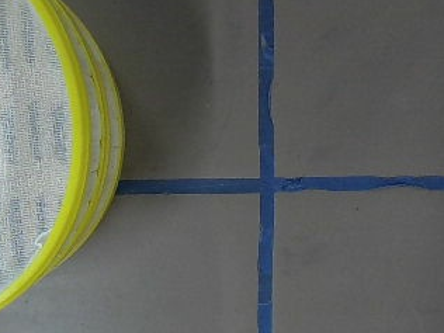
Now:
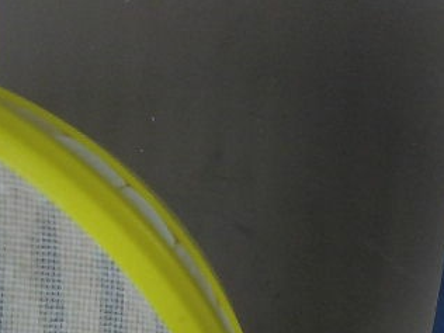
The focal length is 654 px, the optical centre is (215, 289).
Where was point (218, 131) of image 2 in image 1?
out of view
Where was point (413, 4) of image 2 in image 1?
out of view
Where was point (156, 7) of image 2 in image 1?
out of view
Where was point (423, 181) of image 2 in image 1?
out of view
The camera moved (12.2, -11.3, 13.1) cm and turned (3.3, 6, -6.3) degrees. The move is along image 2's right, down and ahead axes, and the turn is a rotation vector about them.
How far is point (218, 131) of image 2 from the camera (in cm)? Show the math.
Match in image 1: out of view, so can't triangulate
Depth by eye ≈ 30.7 cm
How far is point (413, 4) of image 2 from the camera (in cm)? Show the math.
Match in image 1: out of view, so can't triangulate
Depth by eye ≈ 30.3 cm
